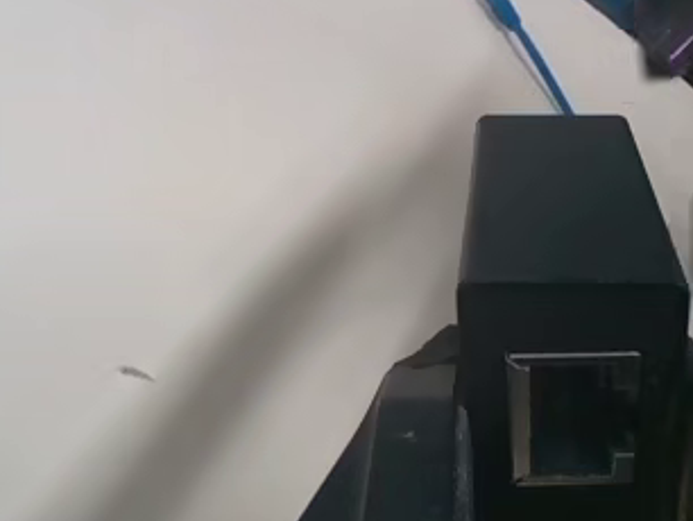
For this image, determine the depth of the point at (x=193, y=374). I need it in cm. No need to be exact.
Approx. 21 centimetres.

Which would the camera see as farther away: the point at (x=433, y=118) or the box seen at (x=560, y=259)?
The point at (x=433, y=118).

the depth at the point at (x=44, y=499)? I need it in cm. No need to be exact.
Approx. 17 centimetres.

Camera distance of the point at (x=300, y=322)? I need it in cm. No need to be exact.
Approx. 24 centimetres.

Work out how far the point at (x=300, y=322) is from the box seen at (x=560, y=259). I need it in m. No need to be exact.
Approx. 0.17 metres.

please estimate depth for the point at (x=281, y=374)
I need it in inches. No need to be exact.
Approx. 9 inches.

